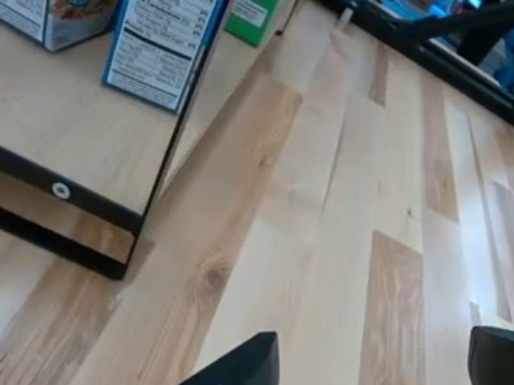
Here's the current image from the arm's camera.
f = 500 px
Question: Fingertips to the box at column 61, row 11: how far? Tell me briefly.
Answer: The distance from the fingertips to the box at column 61, row 11 is 0.219 metres.

